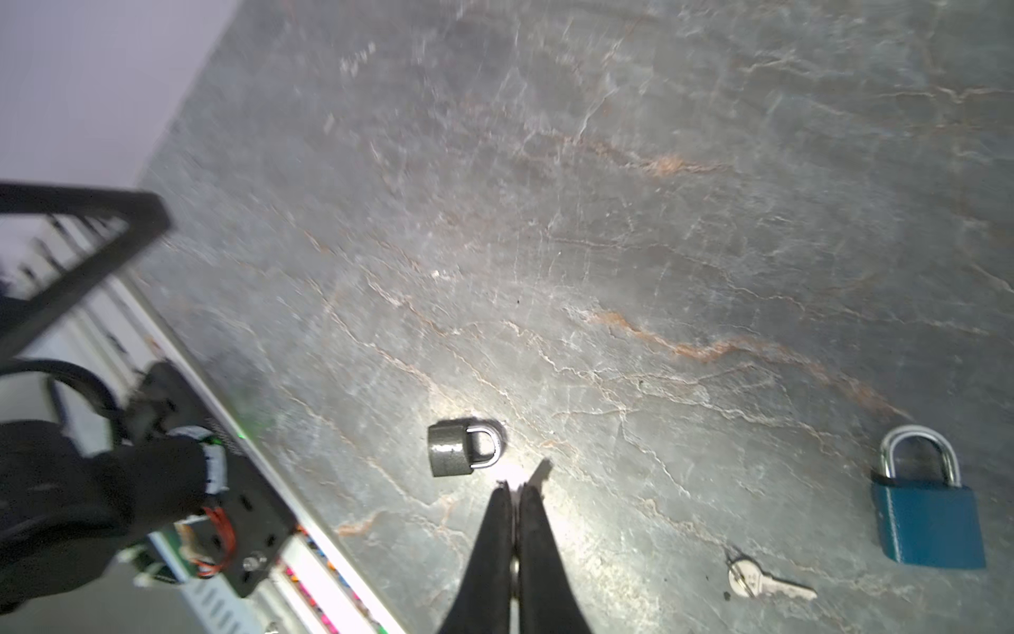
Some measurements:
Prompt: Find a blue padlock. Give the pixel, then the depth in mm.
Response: (927,522), 175 millimetres

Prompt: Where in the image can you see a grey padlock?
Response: (458,447)

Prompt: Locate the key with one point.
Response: (769,584)

